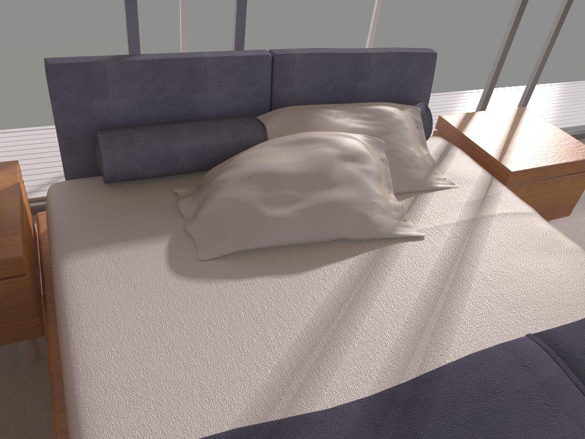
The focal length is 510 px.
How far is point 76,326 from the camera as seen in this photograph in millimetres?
1373

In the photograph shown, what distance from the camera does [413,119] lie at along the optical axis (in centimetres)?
225

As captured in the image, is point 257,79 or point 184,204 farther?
point 257,79

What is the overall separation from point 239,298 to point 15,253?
705 mm

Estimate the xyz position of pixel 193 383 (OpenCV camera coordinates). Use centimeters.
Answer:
(-25, 41, 127)

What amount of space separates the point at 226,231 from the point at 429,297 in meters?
0.69

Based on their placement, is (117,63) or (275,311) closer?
(275,311)

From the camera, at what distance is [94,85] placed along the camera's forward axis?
181 cm

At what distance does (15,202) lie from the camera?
1742 mm

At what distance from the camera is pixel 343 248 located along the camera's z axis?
69.0 inches

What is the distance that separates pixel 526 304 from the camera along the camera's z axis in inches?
64.7

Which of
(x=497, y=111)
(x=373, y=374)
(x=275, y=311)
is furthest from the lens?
(x=497, y=111)

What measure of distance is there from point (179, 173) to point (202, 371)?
2.87 feet

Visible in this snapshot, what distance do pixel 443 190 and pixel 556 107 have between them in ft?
9.20

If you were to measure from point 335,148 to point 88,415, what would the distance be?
1.17 meters

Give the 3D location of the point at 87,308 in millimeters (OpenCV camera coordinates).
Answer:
(-576, 249, 1421)

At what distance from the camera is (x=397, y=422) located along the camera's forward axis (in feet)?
4.06

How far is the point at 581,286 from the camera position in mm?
1746

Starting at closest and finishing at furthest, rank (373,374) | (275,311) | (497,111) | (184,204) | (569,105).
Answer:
(373,374) < (275,311) < (184,204) < (497,111) < (569,105)

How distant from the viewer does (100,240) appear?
5.38 feet

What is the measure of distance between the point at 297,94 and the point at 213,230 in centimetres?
80

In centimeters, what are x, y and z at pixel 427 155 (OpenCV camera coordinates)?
(59, -28, 222)
